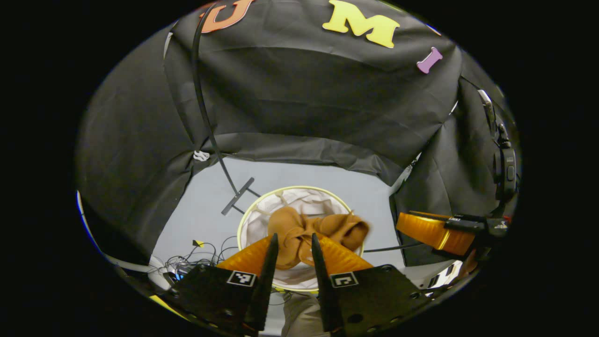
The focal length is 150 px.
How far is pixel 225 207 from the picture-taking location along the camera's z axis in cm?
75.8

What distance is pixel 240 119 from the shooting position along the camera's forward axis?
0.683m

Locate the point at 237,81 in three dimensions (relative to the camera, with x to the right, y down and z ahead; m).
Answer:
(-0.265, -0.432, 0.489)

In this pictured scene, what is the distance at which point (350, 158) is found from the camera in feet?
2.971

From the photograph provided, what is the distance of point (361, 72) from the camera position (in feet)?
1.395

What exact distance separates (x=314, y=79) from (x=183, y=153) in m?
0.914

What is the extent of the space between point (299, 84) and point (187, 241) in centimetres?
107.7

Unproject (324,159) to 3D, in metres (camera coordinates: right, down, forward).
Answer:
(0.161, -0.075, 0.943)

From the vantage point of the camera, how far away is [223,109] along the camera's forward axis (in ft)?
2.033

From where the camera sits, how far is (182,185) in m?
0.791

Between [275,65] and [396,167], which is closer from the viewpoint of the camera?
[275,65]

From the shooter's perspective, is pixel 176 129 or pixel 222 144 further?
pixel 222 144

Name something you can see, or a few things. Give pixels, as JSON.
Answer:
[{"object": "brown cloth garment", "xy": [309, 229]}, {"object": "thin black stand", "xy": [237, 195]}]

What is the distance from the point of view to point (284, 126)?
71.7 cm

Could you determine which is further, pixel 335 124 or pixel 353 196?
pixel 353 196

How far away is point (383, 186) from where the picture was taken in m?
0.941

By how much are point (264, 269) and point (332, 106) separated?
2.212 ft

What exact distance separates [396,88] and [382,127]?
10.22 inches
